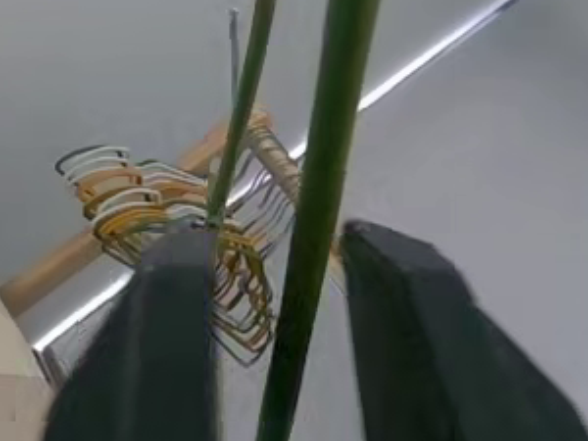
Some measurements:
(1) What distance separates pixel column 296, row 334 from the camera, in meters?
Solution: Maybe 0.102 meters.
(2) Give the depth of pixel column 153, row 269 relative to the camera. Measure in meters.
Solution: Estimated at 0.082 meters.
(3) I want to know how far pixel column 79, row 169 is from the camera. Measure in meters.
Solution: I'd estimate 0.671 meters.
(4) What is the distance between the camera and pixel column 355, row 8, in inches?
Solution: 3.0 inches or so.
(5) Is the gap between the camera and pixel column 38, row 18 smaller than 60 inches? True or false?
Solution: true
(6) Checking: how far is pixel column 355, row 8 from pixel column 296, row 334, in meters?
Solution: Around 0.044 meters.
